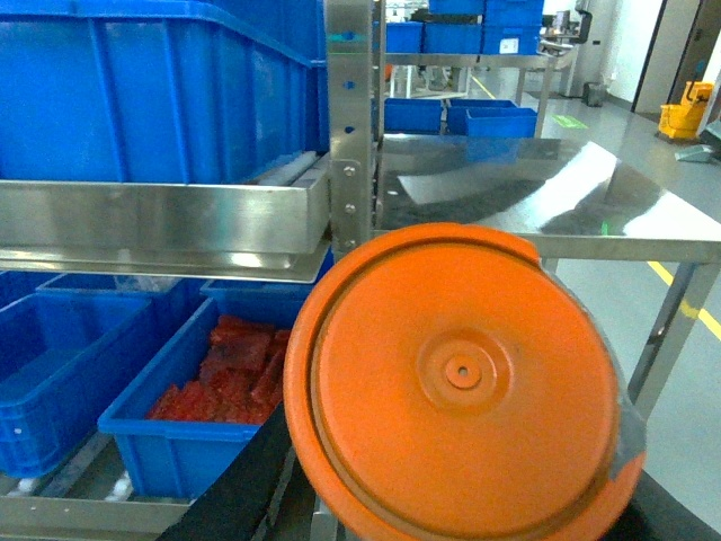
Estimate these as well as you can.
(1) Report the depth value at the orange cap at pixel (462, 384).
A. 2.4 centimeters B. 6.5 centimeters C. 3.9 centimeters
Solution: B
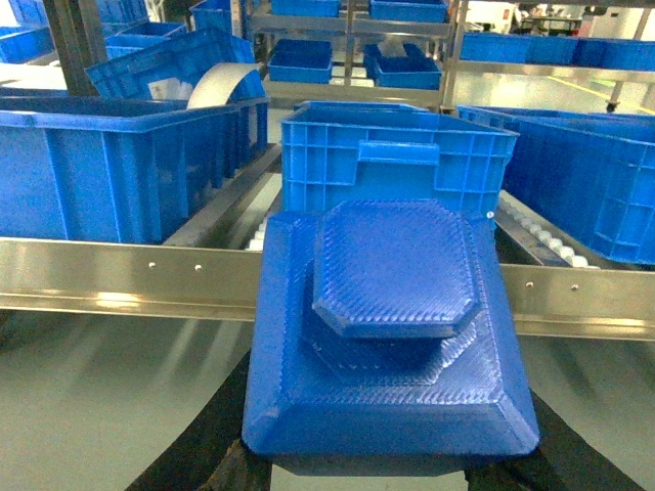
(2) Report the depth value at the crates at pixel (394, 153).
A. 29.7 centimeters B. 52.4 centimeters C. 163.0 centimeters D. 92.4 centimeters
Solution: B
